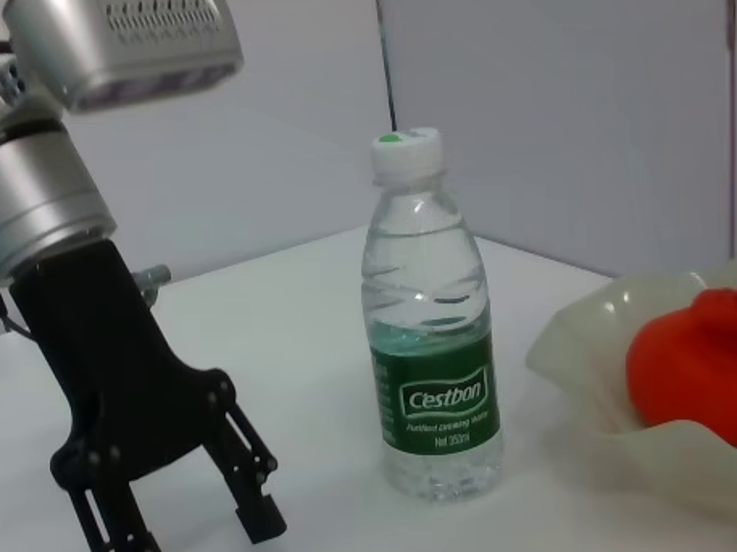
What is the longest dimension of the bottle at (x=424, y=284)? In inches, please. 7.1 inches or so.
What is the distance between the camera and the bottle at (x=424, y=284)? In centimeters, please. Depth: 44.8 centimeters.
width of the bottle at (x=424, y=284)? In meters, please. The bottle at (x=424, y=284): about 0.057 meters.
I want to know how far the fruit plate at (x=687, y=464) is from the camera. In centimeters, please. It's 42.4 centimeters away.
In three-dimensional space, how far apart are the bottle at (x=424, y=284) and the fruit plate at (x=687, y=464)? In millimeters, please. 137 millimeters or so.
